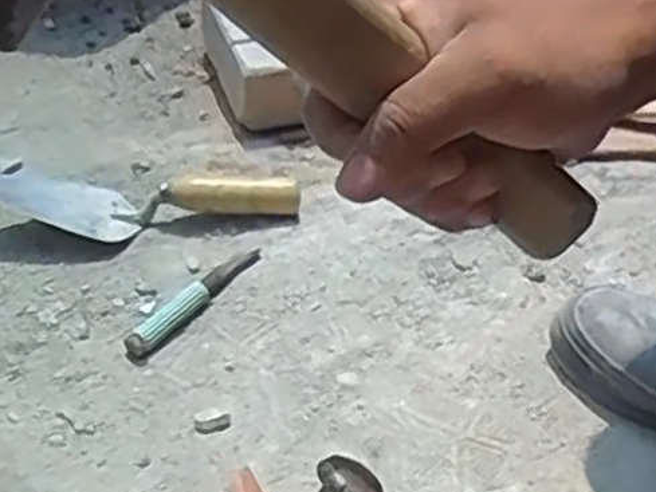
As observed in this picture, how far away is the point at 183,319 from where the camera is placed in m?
0.751

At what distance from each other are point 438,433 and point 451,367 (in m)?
0.070

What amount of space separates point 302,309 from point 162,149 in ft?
0.992

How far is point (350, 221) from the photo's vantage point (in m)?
0.855

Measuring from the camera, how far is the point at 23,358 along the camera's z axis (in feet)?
2.350

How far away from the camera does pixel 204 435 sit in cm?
65.8

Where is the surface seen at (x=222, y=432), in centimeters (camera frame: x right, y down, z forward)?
(-8.1, 14.2, 66.1)

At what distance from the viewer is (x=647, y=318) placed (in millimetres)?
693

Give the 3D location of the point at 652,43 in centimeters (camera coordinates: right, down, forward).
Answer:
(10.3, -6.4, 30.8)

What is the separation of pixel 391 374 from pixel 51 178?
1.362ft

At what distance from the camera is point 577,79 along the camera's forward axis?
0.288 meters

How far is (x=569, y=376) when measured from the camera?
71.2 cm

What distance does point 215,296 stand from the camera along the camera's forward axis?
774 mm

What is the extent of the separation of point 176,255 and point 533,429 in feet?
1.161

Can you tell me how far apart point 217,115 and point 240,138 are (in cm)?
5.1

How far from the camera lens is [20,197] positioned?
831 millimetres

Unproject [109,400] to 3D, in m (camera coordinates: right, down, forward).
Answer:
(-0.172, 0.121, 0.682)
